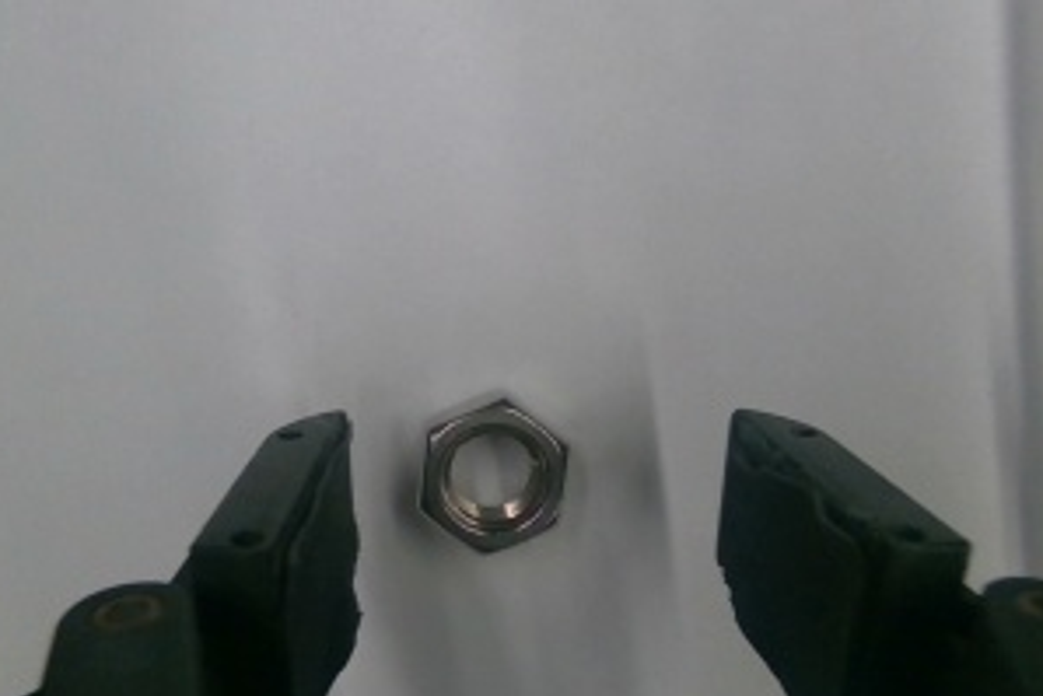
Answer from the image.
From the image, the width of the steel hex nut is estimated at 21 mm.
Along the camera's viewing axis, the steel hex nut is 113 mm out.
